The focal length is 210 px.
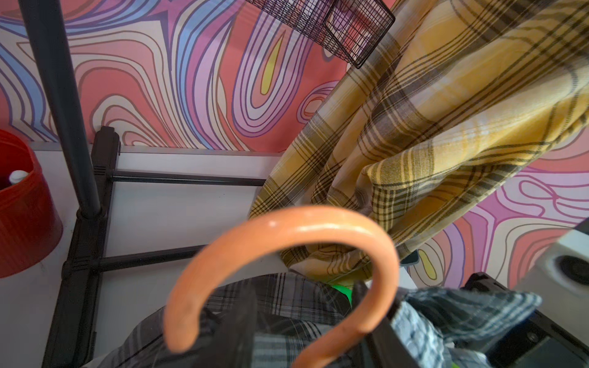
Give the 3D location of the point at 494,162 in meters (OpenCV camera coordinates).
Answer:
(0.213, -0.019, 0.220)

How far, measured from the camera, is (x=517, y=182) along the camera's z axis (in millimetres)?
522

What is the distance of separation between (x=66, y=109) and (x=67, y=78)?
0.105ft

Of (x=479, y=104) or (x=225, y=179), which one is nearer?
(x=479, y=104)

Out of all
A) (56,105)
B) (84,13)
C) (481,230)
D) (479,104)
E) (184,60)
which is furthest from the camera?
(481,230)

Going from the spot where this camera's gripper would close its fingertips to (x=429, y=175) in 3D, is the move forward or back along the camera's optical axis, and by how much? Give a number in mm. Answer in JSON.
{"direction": "forward", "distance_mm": 143}

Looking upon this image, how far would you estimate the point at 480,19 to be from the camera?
0.23 metres

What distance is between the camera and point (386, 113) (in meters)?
0.31

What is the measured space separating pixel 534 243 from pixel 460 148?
536 mm

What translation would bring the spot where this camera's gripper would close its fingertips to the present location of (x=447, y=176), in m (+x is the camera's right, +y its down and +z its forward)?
(0.186, -0.056, 0.158)

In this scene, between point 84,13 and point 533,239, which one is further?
point 533,239

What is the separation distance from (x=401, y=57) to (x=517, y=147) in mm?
192

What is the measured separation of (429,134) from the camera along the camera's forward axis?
281 mm

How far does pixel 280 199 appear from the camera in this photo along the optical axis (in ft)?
1.82

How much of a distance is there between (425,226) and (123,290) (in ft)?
1.46

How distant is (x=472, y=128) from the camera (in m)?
0.21

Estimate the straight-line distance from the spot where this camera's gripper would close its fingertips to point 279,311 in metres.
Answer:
0.18

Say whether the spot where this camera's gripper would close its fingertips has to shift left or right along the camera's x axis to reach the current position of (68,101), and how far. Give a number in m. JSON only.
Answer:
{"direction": "left", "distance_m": 0.217}

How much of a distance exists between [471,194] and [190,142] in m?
0.59

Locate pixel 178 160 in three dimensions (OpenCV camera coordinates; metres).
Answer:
(-0.287, -0.047, 0.502)

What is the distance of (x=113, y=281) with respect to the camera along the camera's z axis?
31.2 cm

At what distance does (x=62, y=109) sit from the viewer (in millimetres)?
199

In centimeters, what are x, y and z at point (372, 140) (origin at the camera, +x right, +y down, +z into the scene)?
(12.4, -6.2, 33.2)

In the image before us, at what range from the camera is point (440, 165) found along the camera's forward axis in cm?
22.9

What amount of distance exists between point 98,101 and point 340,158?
488 mm

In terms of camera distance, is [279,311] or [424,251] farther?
[424,251]

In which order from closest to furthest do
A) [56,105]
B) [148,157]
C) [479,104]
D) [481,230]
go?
1. [56,105]
2. [479,104]
3. [148,157]
4. [481,230]
